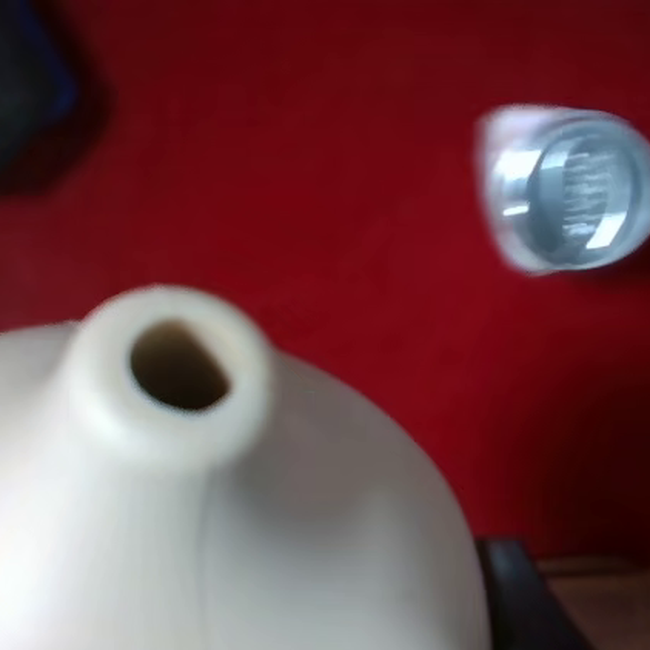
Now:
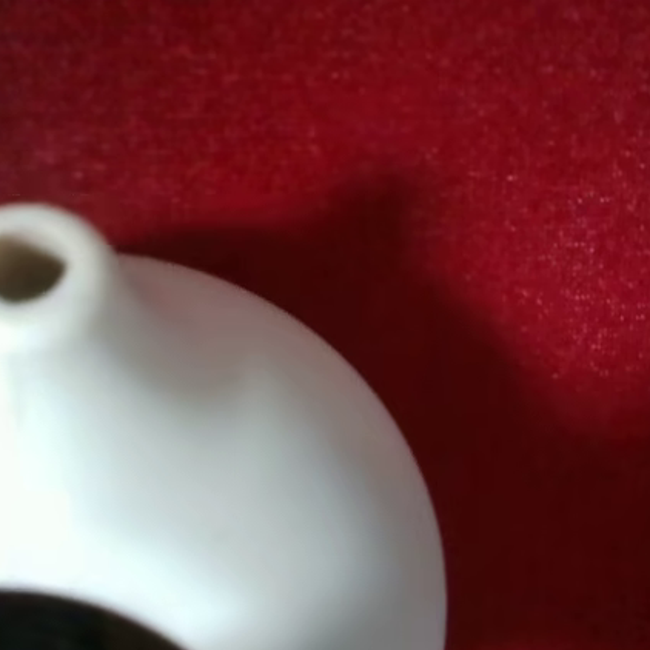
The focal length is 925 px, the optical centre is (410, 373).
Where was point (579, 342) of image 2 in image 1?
out of view
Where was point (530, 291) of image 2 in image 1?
out of view
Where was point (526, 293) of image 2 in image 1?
out of view
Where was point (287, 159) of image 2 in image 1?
out of view
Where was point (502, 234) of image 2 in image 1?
out of view
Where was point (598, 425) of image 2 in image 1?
out of view
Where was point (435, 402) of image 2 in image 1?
out of view
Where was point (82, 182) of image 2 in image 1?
out of view
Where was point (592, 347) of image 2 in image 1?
out of view
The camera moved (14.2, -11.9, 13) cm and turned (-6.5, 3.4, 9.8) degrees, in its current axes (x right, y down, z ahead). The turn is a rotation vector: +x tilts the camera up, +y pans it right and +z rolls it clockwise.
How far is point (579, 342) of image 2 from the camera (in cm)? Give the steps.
Same point in image 1: out of view, so can't triangulate
Depth ≈ 14.7 cm
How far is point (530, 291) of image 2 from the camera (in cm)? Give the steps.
Same point in image 1: out of view, so can't triangulate
Depth ≈ 14.3 cm
